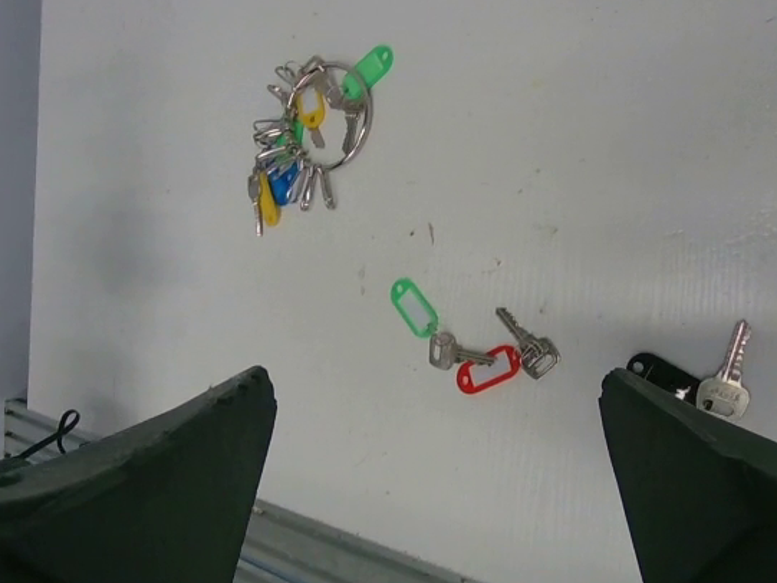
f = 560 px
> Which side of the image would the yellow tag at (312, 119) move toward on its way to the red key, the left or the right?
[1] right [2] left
[1] right
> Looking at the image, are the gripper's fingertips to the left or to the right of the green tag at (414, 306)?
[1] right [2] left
[1] right
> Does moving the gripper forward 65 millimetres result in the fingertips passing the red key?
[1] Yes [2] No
[2] No
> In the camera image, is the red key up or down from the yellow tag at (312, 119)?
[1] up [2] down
[2] down
